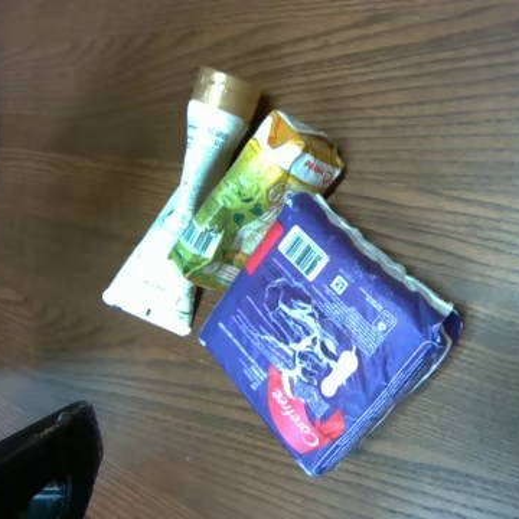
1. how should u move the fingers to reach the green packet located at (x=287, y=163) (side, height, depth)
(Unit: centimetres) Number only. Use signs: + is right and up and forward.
(-2.4, 0.2, 22.3)
